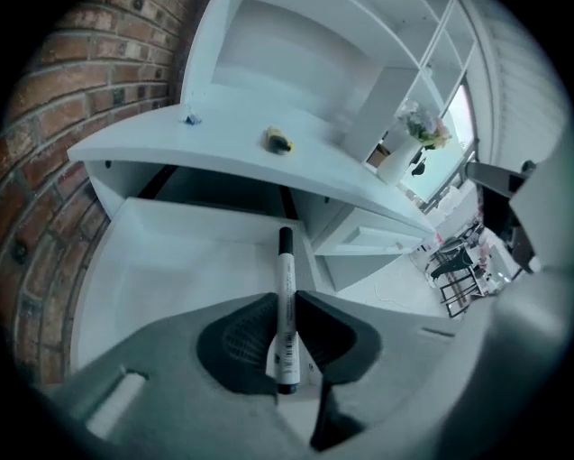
direct distance the spot at pixel column 204, row 115–the spot at pixel column 177, row 119 (mm) = 70
the spot at pixel column 167, row 161 z distance from camera (mm) = 92
the spot at pixel column 246, row 170 camera distance (mm) = 120
distance camera to the spot at pixel column 168, row 207 (mm) = 181
